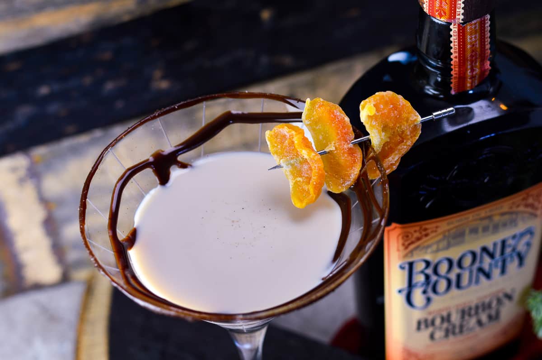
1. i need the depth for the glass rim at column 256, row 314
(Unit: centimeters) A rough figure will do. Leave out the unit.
31
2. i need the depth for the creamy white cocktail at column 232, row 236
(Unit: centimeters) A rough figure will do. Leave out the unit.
35
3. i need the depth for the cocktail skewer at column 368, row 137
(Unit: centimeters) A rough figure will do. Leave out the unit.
34
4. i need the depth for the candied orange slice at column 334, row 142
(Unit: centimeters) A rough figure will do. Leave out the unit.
34
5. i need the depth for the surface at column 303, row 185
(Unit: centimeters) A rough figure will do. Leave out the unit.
34
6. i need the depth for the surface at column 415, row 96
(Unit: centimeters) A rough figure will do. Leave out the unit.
38
